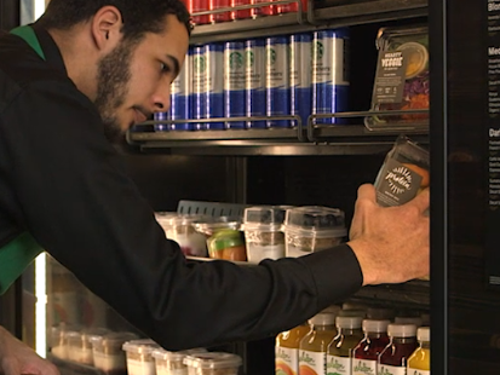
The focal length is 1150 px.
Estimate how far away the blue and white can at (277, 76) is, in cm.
249.8
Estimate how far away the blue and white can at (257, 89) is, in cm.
255.7
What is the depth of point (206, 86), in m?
2.664
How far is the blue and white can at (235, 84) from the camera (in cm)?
260.7
